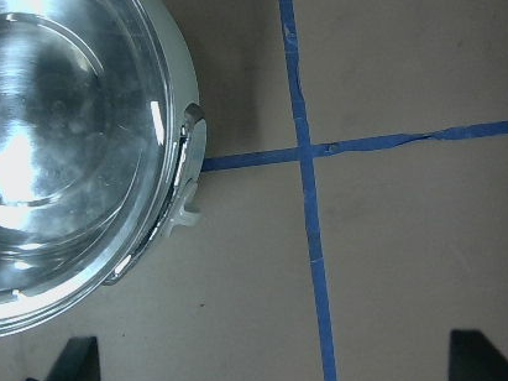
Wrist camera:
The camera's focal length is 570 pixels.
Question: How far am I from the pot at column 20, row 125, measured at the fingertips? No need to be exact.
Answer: About 0.24 meters straight-line.

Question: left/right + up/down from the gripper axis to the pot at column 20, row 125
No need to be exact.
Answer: Shift 0.14 meters left and 0.05 meters up.

